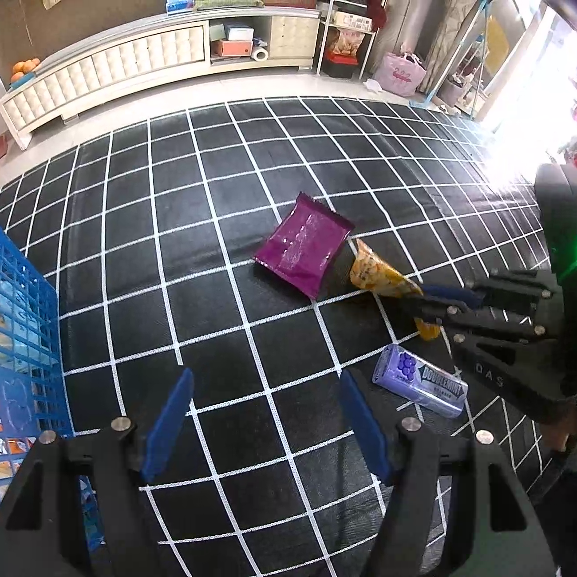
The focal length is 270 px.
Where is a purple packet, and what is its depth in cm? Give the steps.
Location: (300, 249)
Endpoints: (279, 225), (331, 260)
Span in the image = sqrt((331 - 279)^2 + (260 - 225)^2) = 63 px
Physical span ≈ 4.9 cm
Depth = focal length * physical span / span in the image = 270 * 4.9 / 63 = 21.0 cm
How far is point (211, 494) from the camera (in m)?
0.142
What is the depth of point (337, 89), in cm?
109.8
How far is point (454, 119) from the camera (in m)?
0.347
